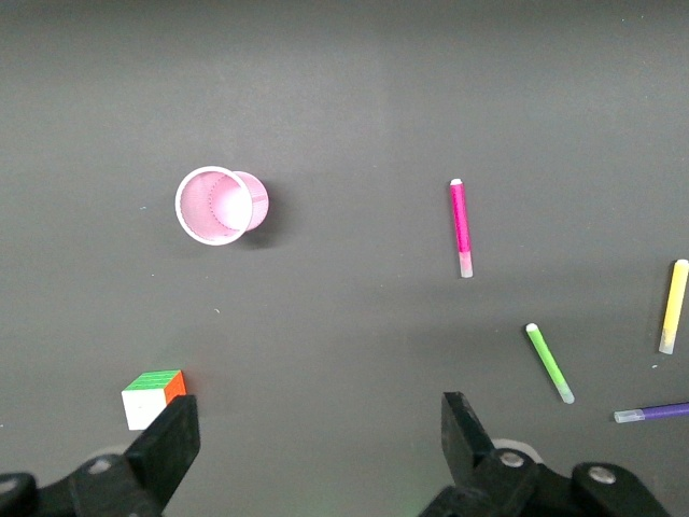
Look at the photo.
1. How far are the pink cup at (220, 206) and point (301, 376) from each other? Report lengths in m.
The estimated distance from point (301, 376) to the pink cup at (220, 206) is 0.267 meters.
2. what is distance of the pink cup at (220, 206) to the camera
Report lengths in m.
The depth of the pink cup at (220, 206) is 0.546 meters.
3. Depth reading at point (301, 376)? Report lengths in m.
Point (301, 376) sits 0.608 meters from the camera.
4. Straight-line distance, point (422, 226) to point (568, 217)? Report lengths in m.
Straight-line distance, point (422, 226) to point (568, 217): 0.192 meters.
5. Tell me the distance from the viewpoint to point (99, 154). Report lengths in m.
The depth of point (99, 154) is 0.562 meters.
